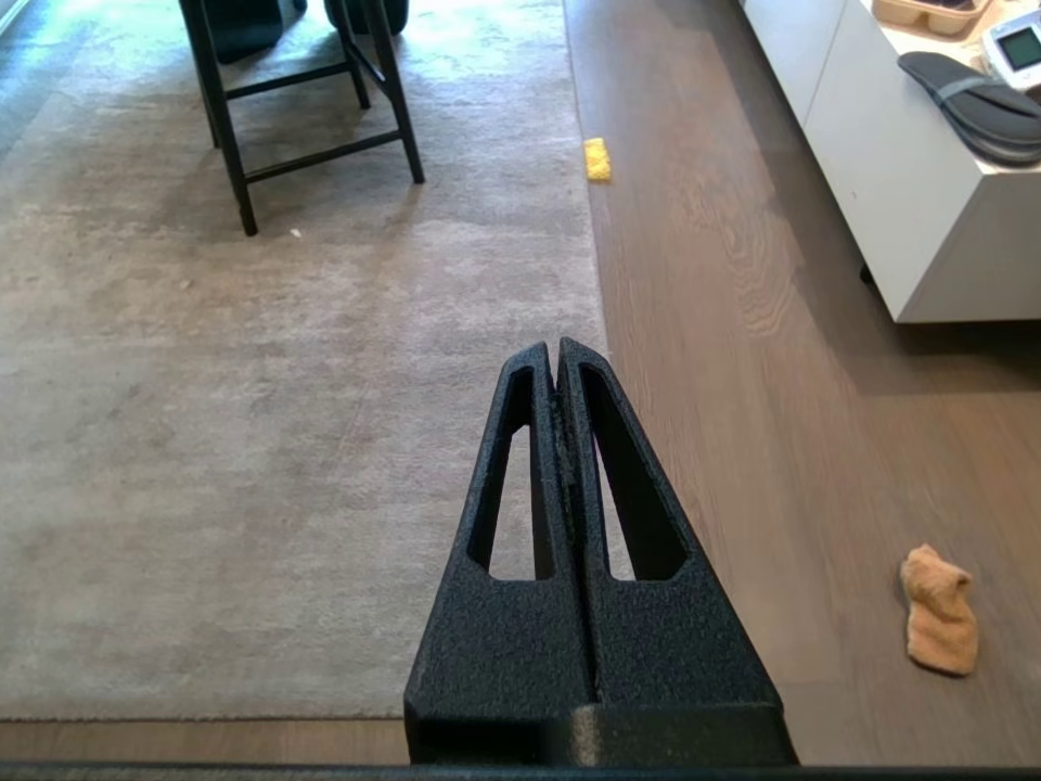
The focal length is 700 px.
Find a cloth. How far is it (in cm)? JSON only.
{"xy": [939, 611], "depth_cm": 94.4}
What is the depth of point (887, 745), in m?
0.89
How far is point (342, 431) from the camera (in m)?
1.21
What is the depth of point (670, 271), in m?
1.42
